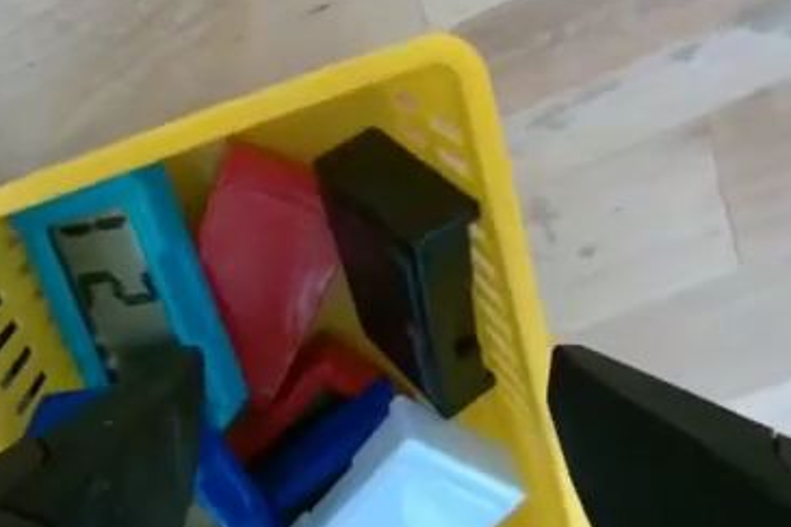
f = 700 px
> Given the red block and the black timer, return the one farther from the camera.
red block
